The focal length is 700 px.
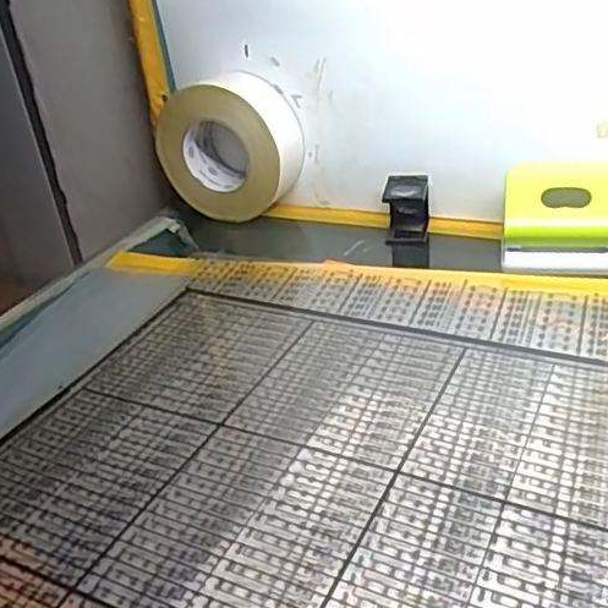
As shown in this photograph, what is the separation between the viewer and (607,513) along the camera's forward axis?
36.0cm

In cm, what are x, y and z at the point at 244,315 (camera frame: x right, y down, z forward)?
(-5.0, 0.9, 58.1)

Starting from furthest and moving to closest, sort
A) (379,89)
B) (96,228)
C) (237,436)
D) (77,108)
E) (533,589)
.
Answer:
1. (96,228)
2. (77,108)
3. (379,89)
4. (237,436)
5. (533,589)

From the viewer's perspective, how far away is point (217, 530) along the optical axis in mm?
378

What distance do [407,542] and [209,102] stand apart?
1.631ft

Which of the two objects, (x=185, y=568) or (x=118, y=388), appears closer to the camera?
(x=185, y=568)

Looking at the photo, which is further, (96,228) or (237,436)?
(96,228)

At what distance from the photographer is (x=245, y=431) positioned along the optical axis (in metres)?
0.451

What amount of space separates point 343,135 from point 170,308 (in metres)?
0.256

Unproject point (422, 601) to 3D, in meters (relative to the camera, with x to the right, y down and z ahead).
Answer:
(0.056, 0.139, 0.326)

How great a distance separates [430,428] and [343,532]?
0.096 metres

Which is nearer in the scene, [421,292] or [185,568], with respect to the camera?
[185,568]

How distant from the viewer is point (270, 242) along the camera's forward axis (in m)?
0.822

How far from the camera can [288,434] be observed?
0.443 m

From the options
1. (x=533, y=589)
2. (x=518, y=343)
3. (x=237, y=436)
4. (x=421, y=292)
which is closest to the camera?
(x=533, y=589)

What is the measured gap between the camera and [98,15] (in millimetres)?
869

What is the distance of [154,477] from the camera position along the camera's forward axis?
1.382ft

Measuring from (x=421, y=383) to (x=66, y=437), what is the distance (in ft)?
0.785

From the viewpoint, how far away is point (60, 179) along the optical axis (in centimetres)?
101.8

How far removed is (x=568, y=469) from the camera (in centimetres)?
39.0

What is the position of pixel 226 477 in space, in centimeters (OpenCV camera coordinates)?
(-4.5, 10.2, 41.3)

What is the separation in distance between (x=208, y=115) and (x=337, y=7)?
0.535 ft

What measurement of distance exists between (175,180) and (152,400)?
330 mm
